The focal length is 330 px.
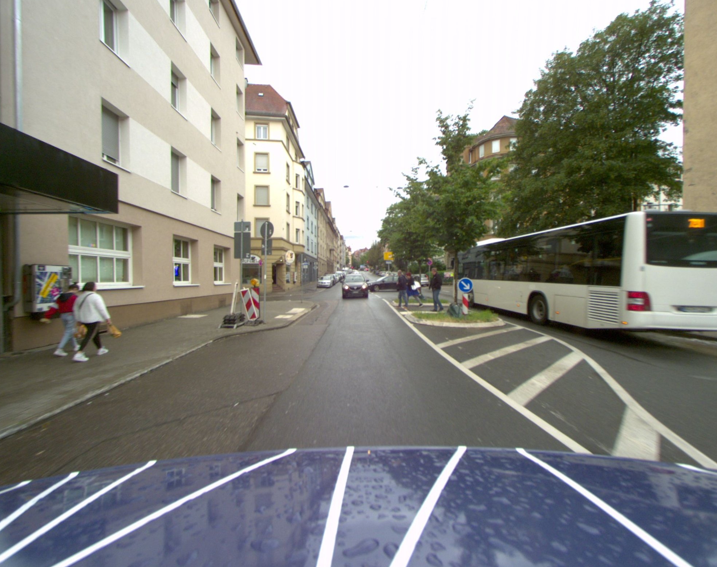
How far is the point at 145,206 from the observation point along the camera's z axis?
35.7 feet

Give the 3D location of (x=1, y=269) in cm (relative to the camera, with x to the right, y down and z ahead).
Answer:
(-730, -28, 657)

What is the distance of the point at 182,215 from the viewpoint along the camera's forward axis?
43.4ft

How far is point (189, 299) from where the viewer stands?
13.8 m

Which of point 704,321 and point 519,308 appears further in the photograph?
point 519,308

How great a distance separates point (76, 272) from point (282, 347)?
19.8ft

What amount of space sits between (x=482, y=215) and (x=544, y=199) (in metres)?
16.0

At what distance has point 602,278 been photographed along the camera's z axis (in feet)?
25.2

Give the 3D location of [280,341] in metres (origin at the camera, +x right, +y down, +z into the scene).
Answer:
(-2.15, 1.56, 8.93)

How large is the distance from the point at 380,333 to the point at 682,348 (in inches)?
284

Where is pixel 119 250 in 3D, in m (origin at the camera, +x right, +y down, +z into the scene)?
(-7.82, -1.08, 10.60)

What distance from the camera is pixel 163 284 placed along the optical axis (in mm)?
12079

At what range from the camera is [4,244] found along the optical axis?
658 centimetres

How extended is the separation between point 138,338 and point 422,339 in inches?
310

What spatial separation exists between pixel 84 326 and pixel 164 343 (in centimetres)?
238

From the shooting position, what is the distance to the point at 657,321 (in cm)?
653

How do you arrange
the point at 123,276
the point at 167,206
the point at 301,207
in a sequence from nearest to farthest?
the point at 123,276 < the point at 167,206 < the point at 301,207

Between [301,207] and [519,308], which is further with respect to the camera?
[301,207]

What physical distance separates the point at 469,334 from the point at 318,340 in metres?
4.24

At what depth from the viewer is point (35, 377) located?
19.2 ft

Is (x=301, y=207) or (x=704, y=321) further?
(x=301, y=207)

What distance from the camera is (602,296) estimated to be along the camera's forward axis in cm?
777

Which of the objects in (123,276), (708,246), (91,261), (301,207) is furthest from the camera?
(301,207)
